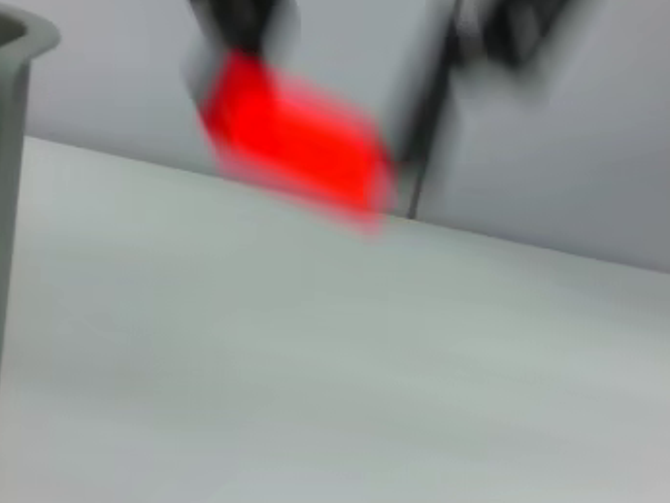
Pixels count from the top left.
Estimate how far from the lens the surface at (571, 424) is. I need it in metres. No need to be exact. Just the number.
0.61
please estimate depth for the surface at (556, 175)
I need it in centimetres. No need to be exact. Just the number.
88
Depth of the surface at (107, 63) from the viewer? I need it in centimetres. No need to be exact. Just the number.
90
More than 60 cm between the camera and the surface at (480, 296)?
yes
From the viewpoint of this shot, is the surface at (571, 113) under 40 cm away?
no
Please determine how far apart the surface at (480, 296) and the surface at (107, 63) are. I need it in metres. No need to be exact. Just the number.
0.35
